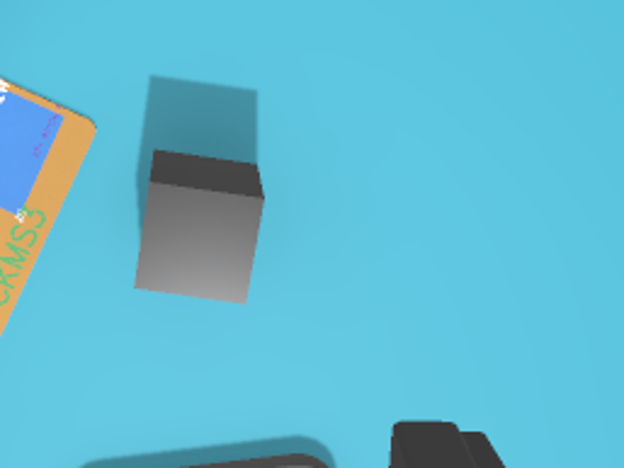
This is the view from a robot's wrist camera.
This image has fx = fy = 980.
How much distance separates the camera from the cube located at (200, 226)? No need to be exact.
Approximately 22 cm.
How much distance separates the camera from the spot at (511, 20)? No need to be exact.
Approximately 23 cm.
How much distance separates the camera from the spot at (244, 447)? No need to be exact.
Approximately 27 cm.
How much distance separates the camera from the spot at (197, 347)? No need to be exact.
Approximately 25 cm.
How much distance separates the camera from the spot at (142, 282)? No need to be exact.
Approximately 22 cm.
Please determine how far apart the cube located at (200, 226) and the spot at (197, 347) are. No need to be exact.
Roughly 5 cm in a straight line.
